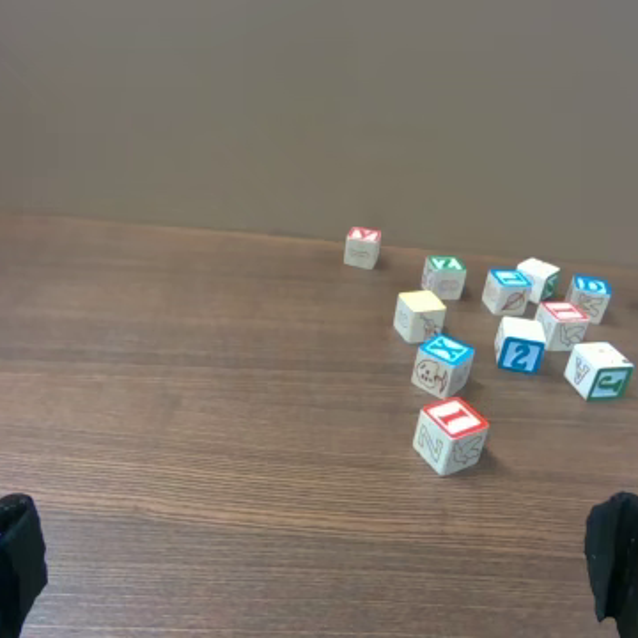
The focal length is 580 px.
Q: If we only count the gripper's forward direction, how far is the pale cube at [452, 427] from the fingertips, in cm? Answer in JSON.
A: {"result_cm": 20}
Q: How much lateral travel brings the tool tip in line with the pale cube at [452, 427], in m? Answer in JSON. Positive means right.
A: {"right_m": 0.07}
